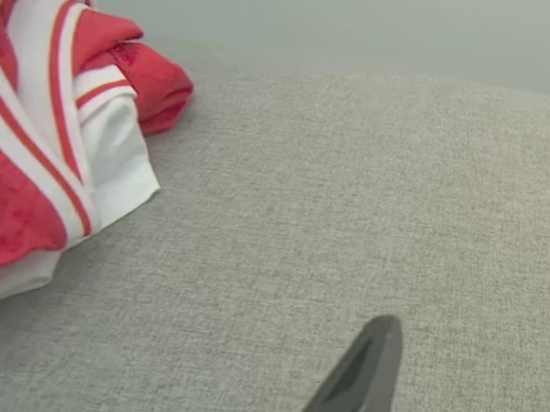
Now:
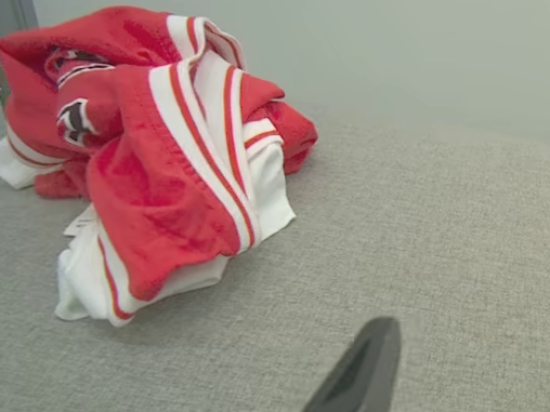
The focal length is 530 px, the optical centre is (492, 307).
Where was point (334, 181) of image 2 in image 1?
[216, 139]
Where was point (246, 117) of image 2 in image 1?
[80, 66]
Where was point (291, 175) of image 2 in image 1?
[159, 135]
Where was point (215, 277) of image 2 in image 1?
[44, 276]
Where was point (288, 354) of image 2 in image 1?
[135, 373]
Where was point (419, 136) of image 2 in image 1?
[328, 79]
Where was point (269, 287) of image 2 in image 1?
[117, 283]
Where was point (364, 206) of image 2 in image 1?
[251, 169]
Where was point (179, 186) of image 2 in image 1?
out of view
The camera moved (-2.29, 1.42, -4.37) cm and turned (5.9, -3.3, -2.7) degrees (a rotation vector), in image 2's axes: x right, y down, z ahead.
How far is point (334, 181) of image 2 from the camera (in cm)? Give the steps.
Match in image 1: (216, 139)
Lens distortion: small
Without the rotation = (216, 139) rotated by (-5.9, 3.3, 2.7) degrees = (267, 190)
Parallax in x = 267 - 334 = -67 px
Pixels from centre = 267 - 492 = -225 px
Depth = (focal length * move right - pixels from centre * move ahead) / parallax = (530 * (-2.29) - (-225) * (-4.37)) / (-67) = (-1213.7 - 983.25) / (-67) = -2196.95 / (-67) = 32.8 cm
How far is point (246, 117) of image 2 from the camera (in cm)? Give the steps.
Match in image 1: (80, 66)
Lens distortion: too large to triangulate
Estimated depth ≈ 26.4 cm
